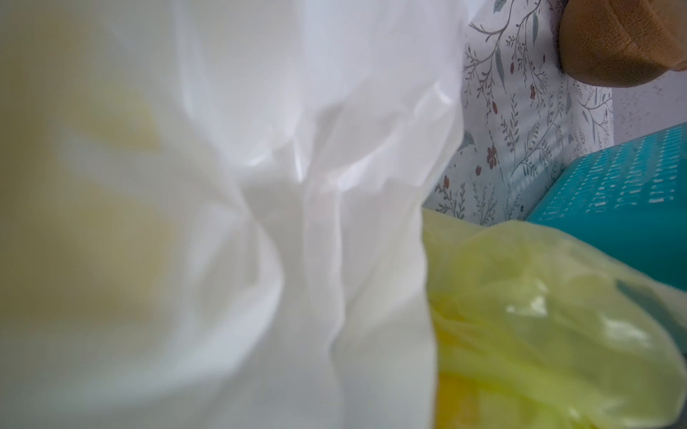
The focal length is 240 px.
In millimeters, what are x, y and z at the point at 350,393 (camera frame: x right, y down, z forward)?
(6, 46, 64)

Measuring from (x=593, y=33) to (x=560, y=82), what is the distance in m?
0.045

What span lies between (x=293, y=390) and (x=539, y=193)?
0.290 m

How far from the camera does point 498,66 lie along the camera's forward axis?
0.652 feet

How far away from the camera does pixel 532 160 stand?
232 millimetres

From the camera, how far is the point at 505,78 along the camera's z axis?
8.07 inches

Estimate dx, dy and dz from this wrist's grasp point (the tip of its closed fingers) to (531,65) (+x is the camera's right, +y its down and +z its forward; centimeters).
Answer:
(19.6, -18.2, 13.3)

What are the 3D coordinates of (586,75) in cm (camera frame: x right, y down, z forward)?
(27.6, -13.6, 25.5)

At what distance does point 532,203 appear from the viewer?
0.234m

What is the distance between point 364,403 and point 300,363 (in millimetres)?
34

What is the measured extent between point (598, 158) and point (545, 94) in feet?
0.253

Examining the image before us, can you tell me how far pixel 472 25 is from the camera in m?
0.178

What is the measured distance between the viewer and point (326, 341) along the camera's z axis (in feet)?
0.291

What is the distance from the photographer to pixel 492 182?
0.649ft

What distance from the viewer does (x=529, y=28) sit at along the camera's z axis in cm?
22.3

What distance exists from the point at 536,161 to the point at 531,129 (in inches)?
1.19

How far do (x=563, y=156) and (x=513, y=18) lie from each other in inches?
6.10

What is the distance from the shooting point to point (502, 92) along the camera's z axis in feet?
0.670

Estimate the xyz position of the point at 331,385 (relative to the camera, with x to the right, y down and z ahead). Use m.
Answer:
(0.002, 0.055, 0.082)

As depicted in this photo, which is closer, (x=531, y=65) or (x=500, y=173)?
(x=500, y=173)

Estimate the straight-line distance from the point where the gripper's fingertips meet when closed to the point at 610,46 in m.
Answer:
0.353
